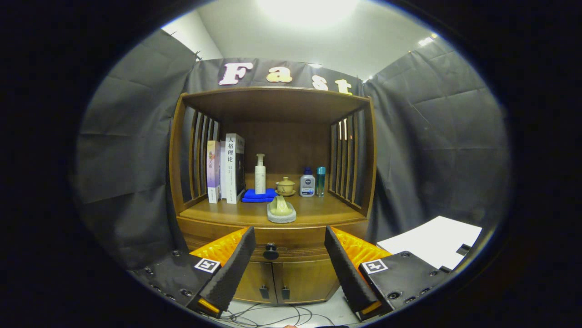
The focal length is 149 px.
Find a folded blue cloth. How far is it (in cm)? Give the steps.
Position in the image: (258, 196)
Opposite edges: (244, 195), (278, 195)
Apparent size = 278 − 244 = 34 px
Actual size ≈ 12.1 cm
Distance from the camera = focal length × actual size ÷ apparent size = 149 × 12.1 ÷ 34 = 53.0 cm
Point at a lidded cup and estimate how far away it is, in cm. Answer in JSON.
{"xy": [285, 186], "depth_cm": 58.8}
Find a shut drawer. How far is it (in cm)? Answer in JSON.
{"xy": [291, 244], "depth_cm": 33.1}
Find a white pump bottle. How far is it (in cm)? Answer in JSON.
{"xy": [259, 174], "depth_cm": 56.9}
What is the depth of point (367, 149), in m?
0.366
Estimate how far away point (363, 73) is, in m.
1.131
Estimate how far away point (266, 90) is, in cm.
32.2
